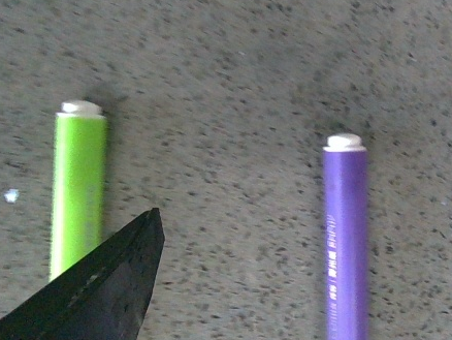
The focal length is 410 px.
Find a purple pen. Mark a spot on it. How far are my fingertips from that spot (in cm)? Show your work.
Where the fingertips would meet: at (323, 228), depth ~ 10.2 cm
Purple pen: at (344, 161), depth ~ 14.8 cm
Ahead = object depth - fingertip depth = 14.8 - 10.2 = 4.6 cm
Right of the fingertips ~ 1.1 cm
Down from the fingertips ~ -1.4 cm
Straight-line distance = sqrt(ahead**2 + right**2 + down**2) = sqrt(4.6**2 + 1.1**2 + (-1.4)**2) = 4.9 cm
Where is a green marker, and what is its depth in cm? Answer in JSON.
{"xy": [79, 143], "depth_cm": 14.5}
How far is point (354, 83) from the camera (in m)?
0.16
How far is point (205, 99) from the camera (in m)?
0.16
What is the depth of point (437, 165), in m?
0.16
